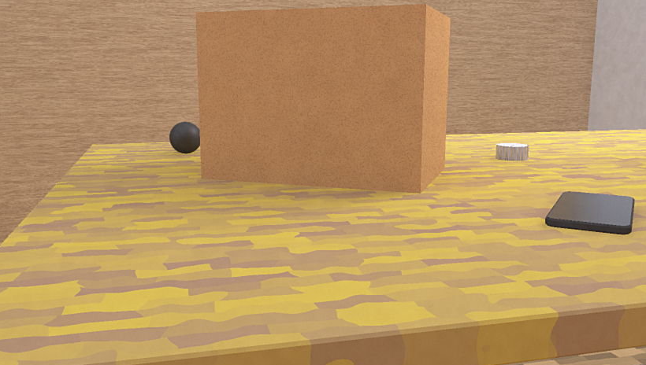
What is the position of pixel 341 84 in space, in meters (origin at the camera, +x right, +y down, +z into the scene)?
(0.023, -0.120, 0.742)

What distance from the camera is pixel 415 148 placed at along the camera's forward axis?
2.379ft

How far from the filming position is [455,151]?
3.667ft

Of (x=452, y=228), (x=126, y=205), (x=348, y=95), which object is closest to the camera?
(x=452, y=228)

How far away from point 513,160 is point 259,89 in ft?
1.506

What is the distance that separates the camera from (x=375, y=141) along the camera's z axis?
2.428 feet

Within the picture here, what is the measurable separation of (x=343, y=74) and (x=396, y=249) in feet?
1.000

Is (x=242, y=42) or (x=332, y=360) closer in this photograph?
(x=332, y=360)

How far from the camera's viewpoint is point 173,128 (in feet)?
3.476

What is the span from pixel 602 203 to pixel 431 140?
0.736ft

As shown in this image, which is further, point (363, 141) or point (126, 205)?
point (363, 141)

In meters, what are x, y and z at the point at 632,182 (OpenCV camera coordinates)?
(0.411, -0.001, 0.810)

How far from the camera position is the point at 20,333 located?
0.339 meters

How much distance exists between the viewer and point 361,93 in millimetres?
735

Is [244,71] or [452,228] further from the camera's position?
[244,71]

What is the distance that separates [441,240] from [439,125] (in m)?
0.349

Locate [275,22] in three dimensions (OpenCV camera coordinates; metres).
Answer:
(-0.059, -0.199, 0.756)

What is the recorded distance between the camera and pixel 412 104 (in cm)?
71.7

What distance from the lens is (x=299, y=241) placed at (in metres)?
0.526

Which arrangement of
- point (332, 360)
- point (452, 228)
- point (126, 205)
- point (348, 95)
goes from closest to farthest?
point (332, 360)
point (452, 228)
point (126, 205)
point (348, 95)

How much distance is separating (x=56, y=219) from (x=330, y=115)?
1.098 feet

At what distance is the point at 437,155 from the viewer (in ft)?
2.769

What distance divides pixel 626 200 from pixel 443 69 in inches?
12.14
